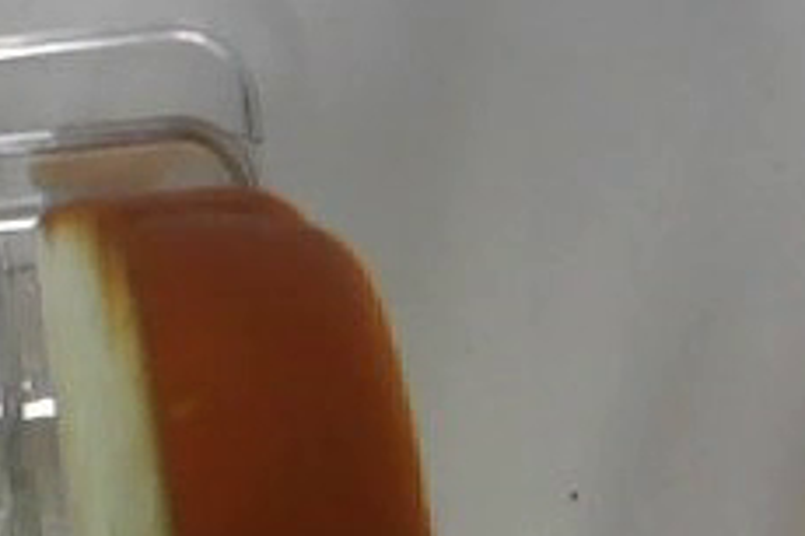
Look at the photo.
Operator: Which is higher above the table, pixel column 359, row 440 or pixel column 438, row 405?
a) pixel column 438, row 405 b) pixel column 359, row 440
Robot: b
